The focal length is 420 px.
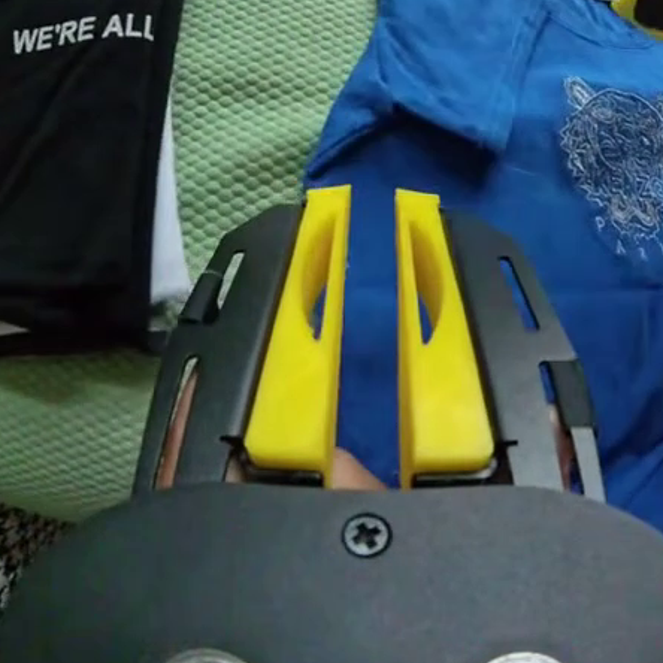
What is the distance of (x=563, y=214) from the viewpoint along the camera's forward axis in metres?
0.251

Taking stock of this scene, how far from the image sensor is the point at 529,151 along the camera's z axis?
242 millimetres

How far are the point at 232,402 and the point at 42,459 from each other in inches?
8.91

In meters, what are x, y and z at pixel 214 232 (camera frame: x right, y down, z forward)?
(-0.066, -0.053, 0.228)

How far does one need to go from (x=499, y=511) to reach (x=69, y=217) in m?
0.200

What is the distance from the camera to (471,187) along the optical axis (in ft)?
0.778

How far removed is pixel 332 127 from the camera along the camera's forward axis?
0.704 feet

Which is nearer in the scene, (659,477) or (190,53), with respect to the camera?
(190,53)

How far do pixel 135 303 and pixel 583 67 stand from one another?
35.9 cm

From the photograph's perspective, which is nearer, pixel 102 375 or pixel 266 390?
pixel 266 390

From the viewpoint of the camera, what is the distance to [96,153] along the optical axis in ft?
0.560

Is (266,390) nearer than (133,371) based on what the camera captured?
Yes

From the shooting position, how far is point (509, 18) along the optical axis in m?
0.241

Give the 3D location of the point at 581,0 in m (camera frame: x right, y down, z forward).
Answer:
(0.233, -0.293, 0.259)

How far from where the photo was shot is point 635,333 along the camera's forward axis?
258 millimetres

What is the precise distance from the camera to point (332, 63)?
8.82 inches

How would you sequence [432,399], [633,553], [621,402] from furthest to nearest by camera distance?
1. [621,402]
2. [432,399]
3. [633,553]

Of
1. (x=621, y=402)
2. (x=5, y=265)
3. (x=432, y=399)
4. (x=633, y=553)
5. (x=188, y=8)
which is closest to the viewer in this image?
(x=633, y=553)

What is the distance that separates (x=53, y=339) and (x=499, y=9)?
378 millimetres

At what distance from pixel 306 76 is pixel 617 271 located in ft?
0.833

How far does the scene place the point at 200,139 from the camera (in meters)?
0.220

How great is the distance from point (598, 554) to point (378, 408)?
0.190 metres

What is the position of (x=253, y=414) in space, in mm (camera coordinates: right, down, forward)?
(-14, 15, 78)
